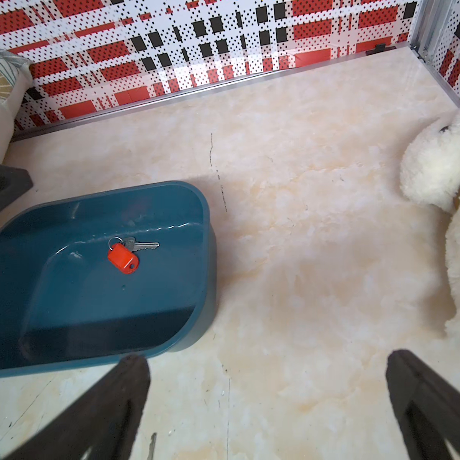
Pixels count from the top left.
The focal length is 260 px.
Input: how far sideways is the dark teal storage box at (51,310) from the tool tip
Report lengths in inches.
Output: 9.9 in left.
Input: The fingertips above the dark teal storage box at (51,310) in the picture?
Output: No.
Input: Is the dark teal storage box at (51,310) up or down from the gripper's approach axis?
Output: Down.
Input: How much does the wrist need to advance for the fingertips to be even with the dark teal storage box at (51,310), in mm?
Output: Approximately 164 mm.
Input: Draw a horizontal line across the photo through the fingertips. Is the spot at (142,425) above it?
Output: No.
